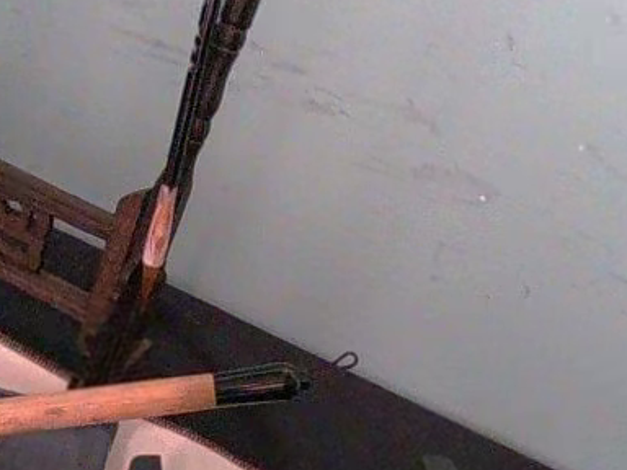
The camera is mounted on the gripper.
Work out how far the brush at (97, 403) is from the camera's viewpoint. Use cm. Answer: I'd say 22.0 cm.
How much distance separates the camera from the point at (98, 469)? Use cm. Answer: About 24.1 cm from the camera.
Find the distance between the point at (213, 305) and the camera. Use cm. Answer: That's 47.5 cm.
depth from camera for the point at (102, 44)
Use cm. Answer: Approximately 44.4 cm.
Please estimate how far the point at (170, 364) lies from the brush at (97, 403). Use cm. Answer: That's roughly 16.8 cm.
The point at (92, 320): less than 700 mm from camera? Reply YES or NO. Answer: YES.
